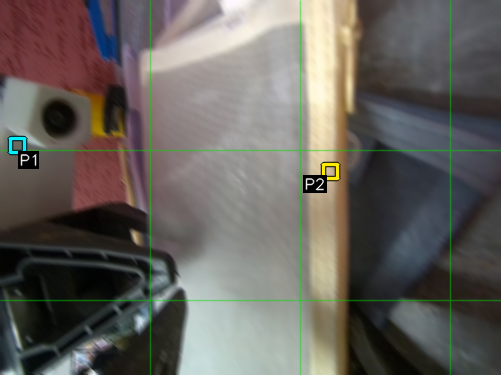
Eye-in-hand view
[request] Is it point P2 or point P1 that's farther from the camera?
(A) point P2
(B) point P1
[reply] B
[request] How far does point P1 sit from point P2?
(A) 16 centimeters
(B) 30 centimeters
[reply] A
